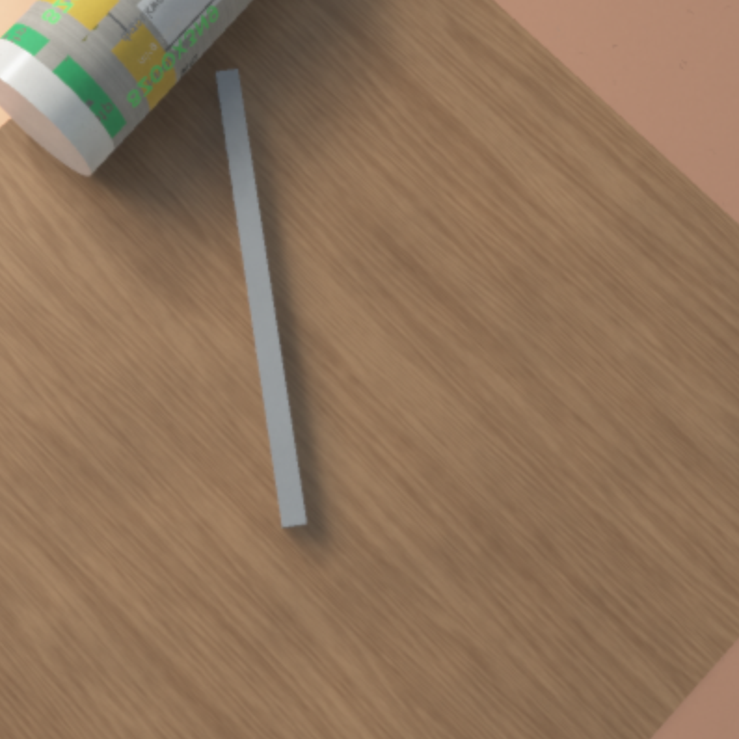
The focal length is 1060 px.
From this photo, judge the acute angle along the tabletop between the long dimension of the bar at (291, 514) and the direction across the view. ~81 degrees
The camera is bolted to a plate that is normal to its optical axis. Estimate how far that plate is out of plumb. ~78 degrees
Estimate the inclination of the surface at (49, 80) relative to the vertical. ~76 degrees
